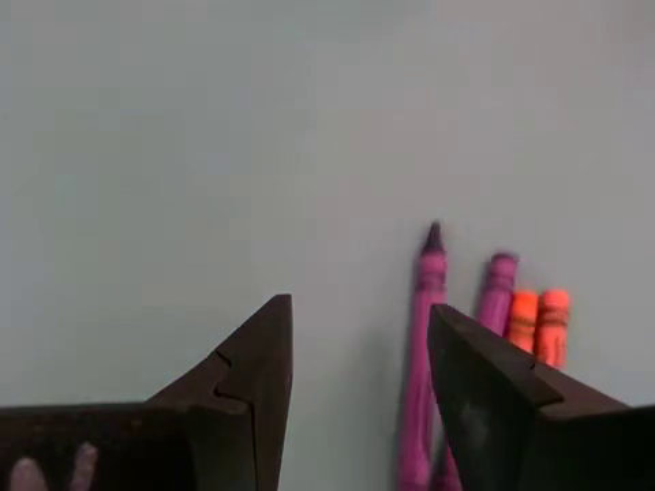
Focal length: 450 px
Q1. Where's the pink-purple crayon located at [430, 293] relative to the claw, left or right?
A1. right

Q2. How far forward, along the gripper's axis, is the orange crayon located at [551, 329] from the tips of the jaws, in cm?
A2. 2.8 centimeters

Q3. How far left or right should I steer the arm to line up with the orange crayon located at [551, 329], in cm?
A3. right 6.4 centimeters

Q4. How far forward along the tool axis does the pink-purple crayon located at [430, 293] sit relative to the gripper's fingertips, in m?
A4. 0.032 meters

